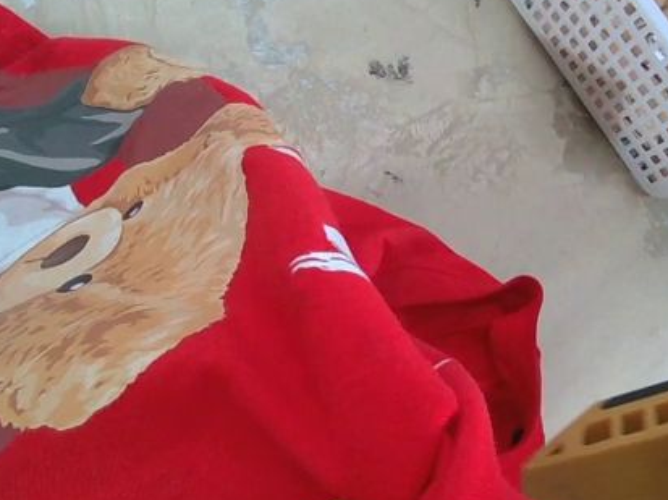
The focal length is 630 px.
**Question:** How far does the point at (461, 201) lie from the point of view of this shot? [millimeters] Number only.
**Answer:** 382

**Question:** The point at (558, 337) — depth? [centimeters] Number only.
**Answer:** 37.2

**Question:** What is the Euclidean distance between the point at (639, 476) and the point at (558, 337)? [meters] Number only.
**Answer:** 0.197

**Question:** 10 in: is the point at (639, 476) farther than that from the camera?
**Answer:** no

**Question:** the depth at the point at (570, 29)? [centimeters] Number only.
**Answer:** 40.5

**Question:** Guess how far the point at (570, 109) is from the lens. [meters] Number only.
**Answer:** 0.440

